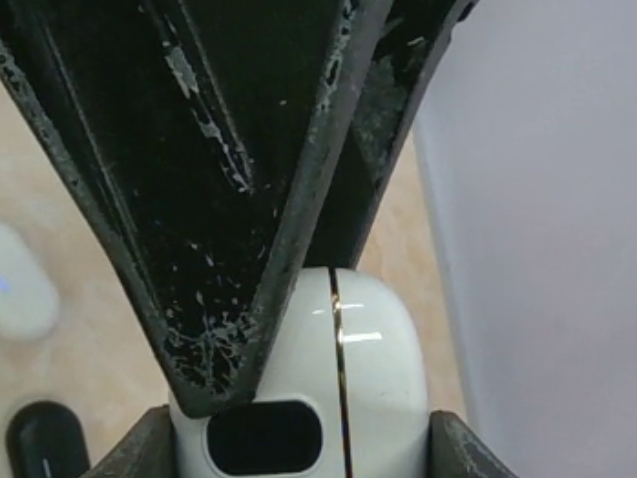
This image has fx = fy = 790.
Which has the larger distance to the camera, the white charging case at (x=298, y=442) or the spot at (x=528, y=429)?

The spot at (x=528, y=429)

Give me the direct distance from the spot at (x=311, y=106) to the white charging case at (x=298, y=442). [centimetres] A rough figure will do. Don't use digits.

Five centimetres

distance the spot at (x=196, y=20) and the spot at (x=528, y=429)
[centimetres] A rough figure will do. Don't use digits.

Sixty centimetres

